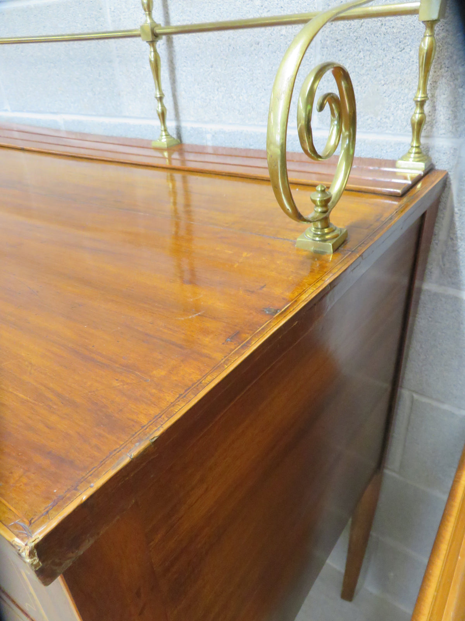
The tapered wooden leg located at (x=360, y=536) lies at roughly 117 cm from the camera.
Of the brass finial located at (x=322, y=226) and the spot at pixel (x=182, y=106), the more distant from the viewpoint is the spot at pixel (x=182, y=106).
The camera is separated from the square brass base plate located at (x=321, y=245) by 65 cm.
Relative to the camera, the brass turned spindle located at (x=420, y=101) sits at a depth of 80 cm.
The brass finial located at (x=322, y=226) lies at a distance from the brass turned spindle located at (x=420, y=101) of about 27 cm.
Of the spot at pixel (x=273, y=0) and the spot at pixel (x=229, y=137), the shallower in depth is the spot at pixel (x=273, y=0).
